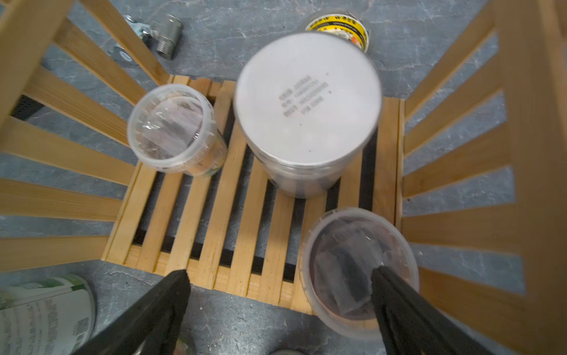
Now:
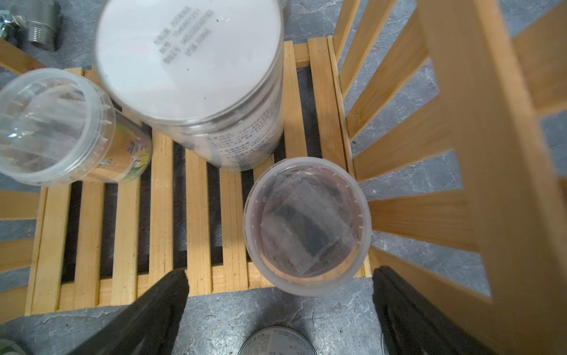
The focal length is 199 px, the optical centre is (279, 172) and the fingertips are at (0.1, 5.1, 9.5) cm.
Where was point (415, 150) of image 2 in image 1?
[475, 239]
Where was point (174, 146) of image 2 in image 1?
[244, 159]
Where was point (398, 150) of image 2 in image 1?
[455, 231]
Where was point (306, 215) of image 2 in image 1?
[357, 263]
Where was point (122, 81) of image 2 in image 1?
[250, 119]
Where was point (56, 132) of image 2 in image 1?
[173, 131]
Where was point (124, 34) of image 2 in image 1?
[259, 85]
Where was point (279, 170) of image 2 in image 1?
[342, 216]
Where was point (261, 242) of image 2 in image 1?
[312, 272]
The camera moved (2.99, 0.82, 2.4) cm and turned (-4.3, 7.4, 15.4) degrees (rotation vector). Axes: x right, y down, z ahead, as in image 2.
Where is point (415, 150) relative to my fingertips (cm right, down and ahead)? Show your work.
In image 1: (475, 239)
Lens distortion: small, but non-square pixels can throw off triangulation
Estimated depth ~ 9.7 cm
Right of the camera = (x - centre x) * depth / focal length = (415 - 279) * 9.7 / 199 = 6.6 cm
Down from the camera = (y - centre y) * depth / focal length = (150 - 172) * 9.7 / 199 = -1.1 cm
From the fingertips = (right, down, depth) - fingertips = (6.6, -1.1, 9.7) - (0.1, 5.1, 9.5) = (6.5, -6.2, 0.2) cm
Between the fingers? no
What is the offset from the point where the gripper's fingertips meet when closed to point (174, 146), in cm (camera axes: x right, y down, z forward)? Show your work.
In image 1: (244, 159)
Lens distortion: small
With the camera's turn undone = (244, 159) rotated by (4.3, -7.4, -15.4) degrees = (212, 157)
Disparity in x = 212 - 174 = 38 px
Pixels from centre = 212 - 279 = -67 px
Depth = (focal length * move right - pixels from centre * move ahead) / disparity = (199 * 2.99 - (-67) * 2.4) / 38 = (595.01 - (-160.8)) / 38 = 755.81 / 38 = 19.9 cm
Right of the camera ~ -10.5 cm
Down from the camera ~ -2.4 cm
From the fingertips = (right, down, depth) - fingertips = (-10.5, -2.4, 19.9) - (0.1, 5.1, 9.5) = (-10.6, -7.5, 10.4) cm
Between the fingers? no
